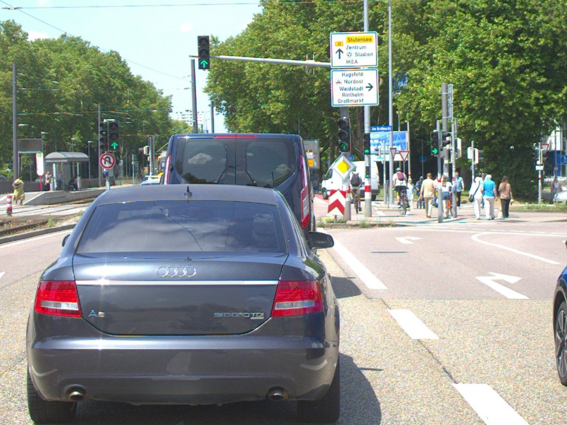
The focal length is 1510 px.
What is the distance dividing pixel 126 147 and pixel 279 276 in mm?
48189

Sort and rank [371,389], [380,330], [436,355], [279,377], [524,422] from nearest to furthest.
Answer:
1. [279,377]
2. [524,422]
3. [371,389]
4. [436,355]
5. [380,330]

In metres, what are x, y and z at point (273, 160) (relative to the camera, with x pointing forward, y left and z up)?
(20.30, 0.14, 0.69)

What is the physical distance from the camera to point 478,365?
12016 millimetres

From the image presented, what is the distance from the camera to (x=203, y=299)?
814cm

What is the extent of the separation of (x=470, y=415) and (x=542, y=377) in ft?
6.65

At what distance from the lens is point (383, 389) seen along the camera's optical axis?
1074cm

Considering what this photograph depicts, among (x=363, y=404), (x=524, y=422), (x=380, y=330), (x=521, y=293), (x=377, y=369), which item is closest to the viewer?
(x=524, y=422)

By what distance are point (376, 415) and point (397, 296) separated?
930 cm

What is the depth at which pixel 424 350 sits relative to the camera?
13.0m

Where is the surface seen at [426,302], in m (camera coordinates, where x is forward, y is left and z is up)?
(18.08, -1.70, -1.07)

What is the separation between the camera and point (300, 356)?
8.15 metres

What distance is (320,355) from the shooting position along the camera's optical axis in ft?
26.9

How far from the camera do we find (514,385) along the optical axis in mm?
10892

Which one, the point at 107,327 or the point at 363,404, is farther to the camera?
the point at 363,404

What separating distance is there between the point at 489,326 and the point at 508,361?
2.87m

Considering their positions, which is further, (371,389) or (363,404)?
(371,389)

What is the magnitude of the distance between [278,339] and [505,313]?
29.3 ft

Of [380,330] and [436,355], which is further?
[380,330]

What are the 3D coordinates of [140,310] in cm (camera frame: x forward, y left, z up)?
(817, 77, -52)

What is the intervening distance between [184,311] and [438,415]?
212 cm

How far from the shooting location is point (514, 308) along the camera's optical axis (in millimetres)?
17322

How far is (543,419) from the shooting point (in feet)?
30.9
